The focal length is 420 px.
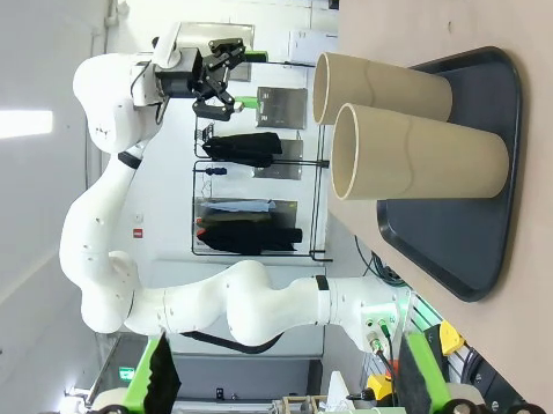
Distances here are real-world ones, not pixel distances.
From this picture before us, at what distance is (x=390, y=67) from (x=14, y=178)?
290.7cm

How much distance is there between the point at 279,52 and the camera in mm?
4319

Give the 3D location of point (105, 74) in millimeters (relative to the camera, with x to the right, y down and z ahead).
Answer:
(-275, -216, 619)

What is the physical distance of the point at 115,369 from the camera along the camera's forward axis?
13.572 feet

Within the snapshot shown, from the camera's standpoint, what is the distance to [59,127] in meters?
3.32

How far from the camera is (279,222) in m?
4.46

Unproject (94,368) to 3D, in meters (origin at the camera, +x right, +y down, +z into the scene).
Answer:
(-1.996, 1.738, 4.049)

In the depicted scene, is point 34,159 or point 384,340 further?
point 34,159

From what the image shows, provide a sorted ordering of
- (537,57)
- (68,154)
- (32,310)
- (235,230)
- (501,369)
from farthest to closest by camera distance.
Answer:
(235,230)
(68,154)
(32,310)
(501,369)
(537,57)

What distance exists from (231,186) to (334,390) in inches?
133.45

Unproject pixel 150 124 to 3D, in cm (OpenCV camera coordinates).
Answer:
(-21.7, -14.5, 69.8)

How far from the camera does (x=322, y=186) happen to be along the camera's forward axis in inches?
176.30

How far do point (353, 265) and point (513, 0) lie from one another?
11.136 ft

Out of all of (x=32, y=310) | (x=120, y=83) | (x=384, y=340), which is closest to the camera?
(x=120, y=83)

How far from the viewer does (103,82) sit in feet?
2.04

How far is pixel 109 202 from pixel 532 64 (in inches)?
28.30

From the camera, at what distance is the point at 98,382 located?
3.85m

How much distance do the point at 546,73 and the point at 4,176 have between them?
2983 millimetres

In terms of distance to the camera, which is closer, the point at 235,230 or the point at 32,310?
the point at 32,310

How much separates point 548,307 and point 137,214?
14.563 ft

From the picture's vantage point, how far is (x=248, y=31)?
4.28m

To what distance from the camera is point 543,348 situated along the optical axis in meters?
0.29

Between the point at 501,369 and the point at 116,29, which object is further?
the point at 116,29
